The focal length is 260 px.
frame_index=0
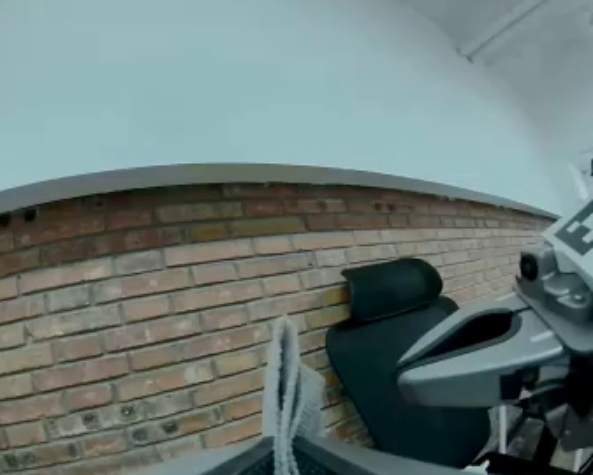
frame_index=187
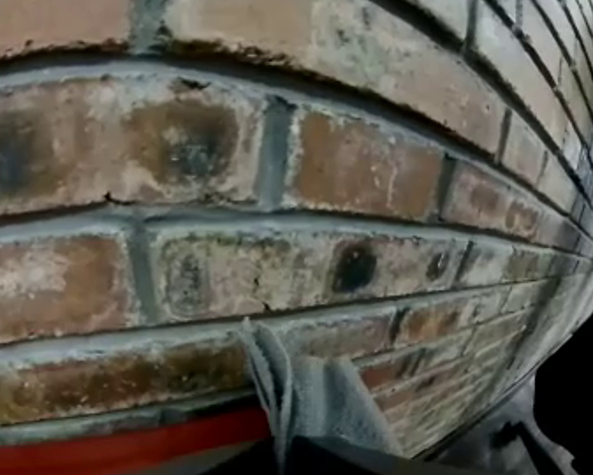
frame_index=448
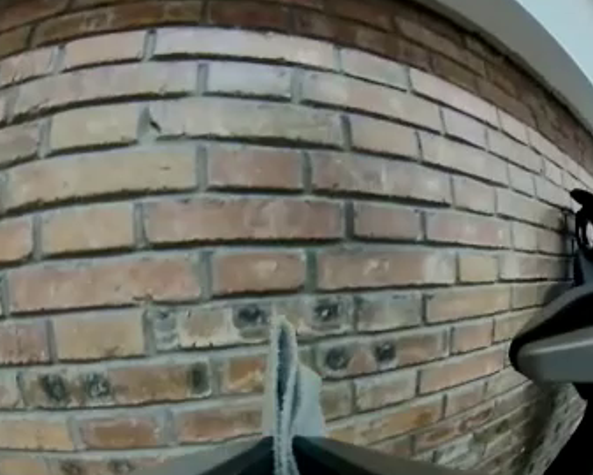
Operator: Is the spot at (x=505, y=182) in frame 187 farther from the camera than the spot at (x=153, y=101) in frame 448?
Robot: No.
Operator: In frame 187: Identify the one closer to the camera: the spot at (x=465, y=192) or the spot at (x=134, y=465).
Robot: The spot at (x=134, y=465).
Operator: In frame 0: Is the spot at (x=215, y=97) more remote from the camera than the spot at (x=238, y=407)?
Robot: Yes.
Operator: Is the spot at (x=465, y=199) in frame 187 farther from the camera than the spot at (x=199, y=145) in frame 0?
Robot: No.
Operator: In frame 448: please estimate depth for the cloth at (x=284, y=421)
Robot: 8.5 cm.
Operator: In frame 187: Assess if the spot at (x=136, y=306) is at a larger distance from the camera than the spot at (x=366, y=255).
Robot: No.
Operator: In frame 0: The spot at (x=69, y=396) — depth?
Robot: 39.2 cm.
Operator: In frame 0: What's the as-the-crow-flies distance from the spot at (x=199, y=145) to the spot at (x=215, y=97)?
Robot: 15.0 cm.
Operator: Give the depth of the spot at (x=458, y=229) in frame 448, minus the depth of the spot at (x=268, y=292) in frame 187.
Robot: 25.6 cm.
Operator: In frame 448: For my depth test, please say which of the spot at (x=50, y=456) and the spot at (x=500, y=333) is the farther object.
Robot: The spot at (x=500, y=333).
